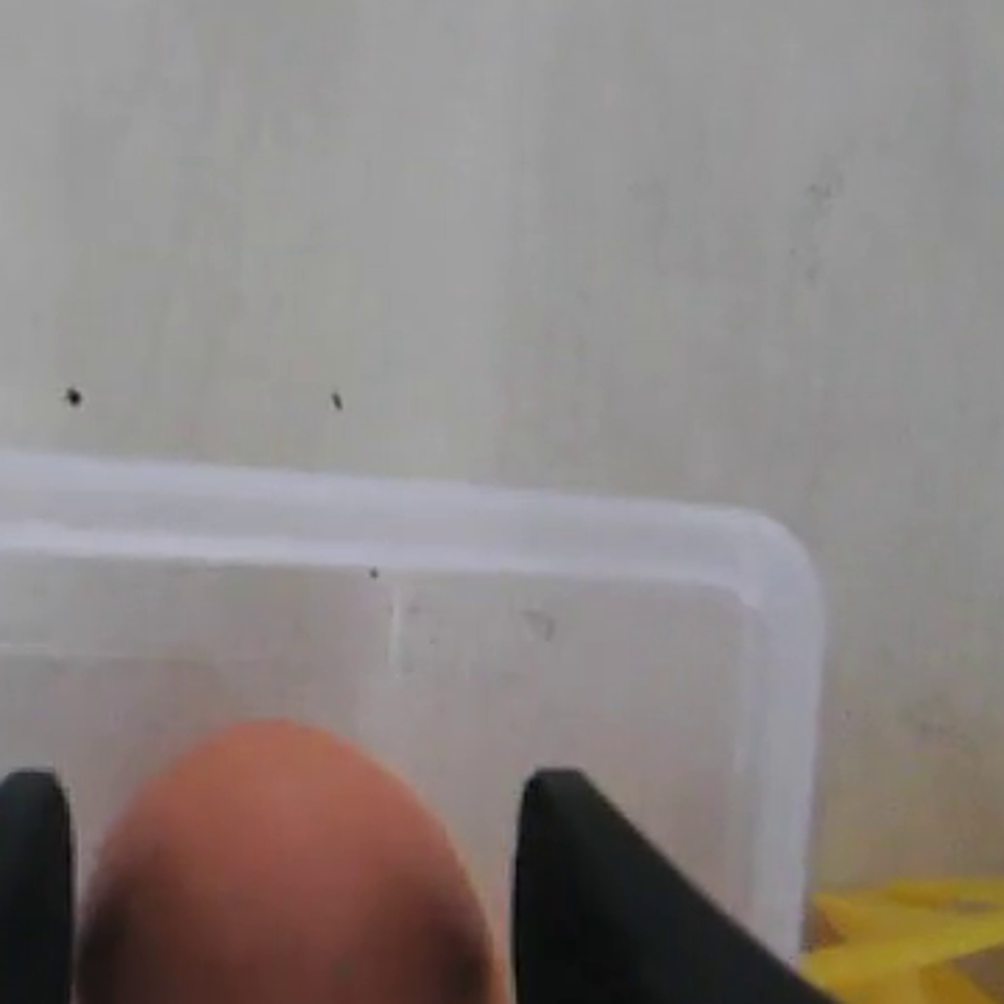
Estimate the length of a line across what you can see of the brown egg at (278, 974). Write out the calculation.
Real size: about 3.7 cm
Edge pixels: (79, 974), (500, 974)
Apparent size = 500 - 79 = 421 px
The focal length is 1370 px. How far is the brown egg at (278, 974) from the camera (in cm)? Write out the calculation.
Distance from the camera = focal length * real size / apparent size = 1370 * 3.7 / 421 = 12.0 cm
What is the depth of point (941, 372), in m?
0.20
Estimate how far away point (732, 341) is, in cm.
18.7
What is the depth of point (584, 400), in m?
0.18
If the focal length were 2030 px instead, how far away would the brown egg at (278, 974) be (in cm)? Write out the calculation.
Distance from the camera = focal length * real size / apparent size = 2030 * 3.7 / 421 = 17.8 cm
